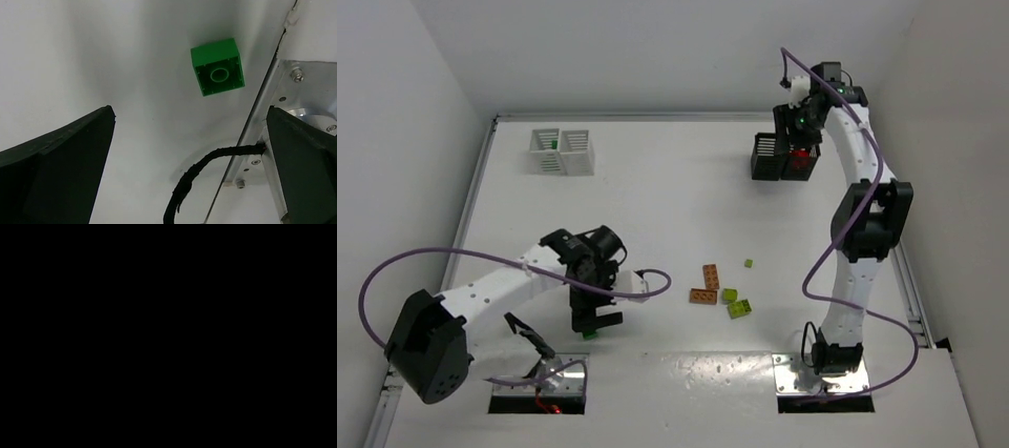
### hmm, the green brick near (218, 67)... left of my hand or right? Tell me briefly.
Confirmed: right.

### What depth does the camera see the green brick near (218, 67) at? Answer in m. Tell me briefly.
Approximately 0.179 m.

